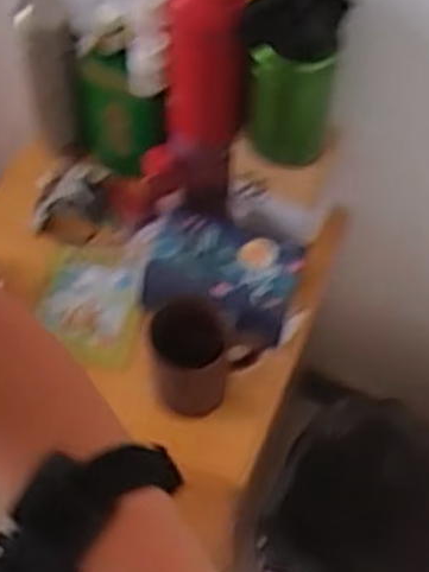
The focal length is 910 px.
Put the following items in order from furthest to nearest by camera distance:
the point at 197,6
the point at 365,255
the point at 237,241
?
1. the point at 365,255
2. the point at 237,241
3. the point at 197,6

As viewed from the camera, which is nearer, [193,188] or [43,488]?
[43,488]

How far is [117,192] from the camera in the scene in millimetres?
1081

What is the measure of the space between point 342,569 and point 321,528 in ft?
0.172

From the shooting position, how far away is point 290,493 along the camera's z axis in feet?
3.878

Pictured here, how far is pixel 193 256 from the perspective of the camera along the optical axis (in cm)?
99.2

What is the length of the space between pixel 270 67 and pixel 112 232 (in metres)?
0.292

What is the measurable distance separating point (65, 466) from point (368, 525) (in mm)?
836

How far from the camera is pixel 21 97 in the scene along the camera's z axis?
1058 mm

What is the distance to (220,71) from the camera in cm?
91.3

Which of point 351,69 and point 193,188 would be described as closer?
point 351,69

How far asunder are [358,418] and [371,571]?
0.591 ft

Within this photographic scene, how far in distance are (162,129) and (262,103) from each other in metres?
0.152

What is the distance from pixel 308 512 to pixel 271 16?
0.635 metres

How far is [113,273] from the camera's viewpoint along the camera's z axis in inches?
41.07

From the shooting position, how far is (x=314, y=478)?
3.852 ft

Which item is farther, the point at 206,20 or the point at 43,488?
the point at 206,20

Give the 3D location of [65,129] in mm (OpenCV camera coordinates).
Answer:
(-177, -187, 1075)

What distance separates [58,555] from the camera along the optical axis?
0.378m

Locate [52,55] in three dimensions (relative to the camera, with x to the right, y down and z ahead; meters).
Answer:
(-0.182, -0.260, 1.006)

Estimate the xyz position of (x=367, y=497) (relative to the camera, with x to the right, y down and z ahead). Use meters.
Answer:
(0.189, 0.260, 1.145)

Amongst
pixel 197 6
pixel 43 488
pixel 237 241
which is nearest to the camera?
pixel 43 488

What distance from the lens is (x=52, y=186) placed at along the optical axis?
3.660ft
